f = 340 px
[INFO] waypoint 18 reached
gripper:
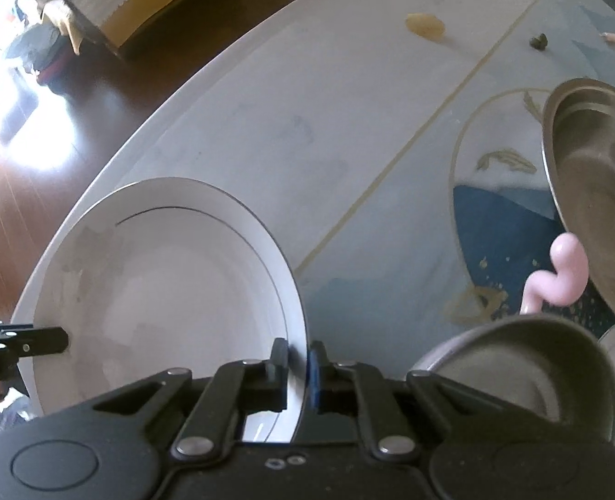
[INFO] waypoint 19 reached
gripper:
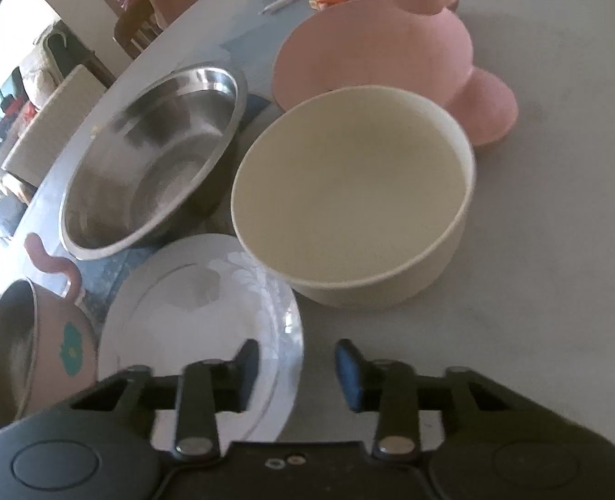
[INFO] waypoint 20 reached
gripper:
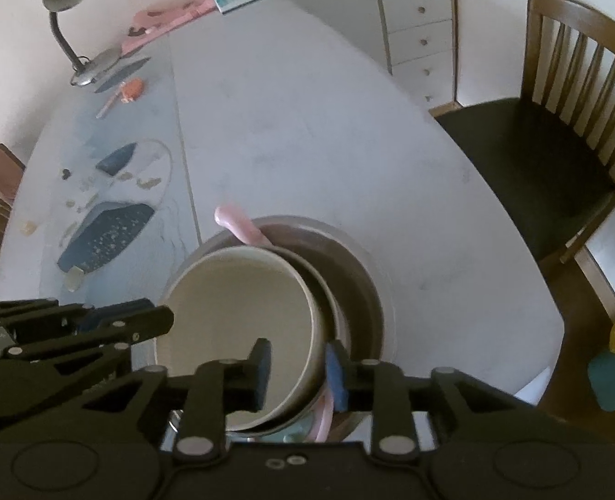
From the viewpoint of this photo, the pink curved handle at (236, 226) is 0.235 m away.
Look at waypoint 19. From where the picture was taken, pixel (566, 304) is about 0.141 m away.
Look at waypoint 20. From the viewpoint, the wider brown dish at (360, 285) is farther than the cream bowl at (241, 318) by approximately 0.038 m.
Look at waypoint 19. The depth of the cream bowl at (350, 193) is 0.193 m.
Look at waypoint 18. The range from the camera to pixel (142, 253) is 0.176 m.
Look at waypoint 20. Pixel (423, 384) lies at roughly 0.086 m from the camera.
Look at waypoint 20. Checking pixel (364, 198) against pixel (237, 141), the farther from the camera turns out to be pixel (237, 141).
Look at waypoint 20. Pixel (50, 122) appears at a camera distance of 0.747 m.
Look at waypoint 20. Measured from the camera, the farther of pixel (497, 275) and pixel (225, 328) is pixel (497, 275).
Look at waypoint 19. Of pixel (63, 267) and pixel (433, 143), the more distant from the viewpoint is pixel (63, 267).
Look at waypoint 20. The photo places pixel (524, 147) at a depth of 0.671 m.
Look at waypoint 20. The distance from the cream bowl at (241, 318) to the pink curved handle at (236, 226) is 0.070 m.
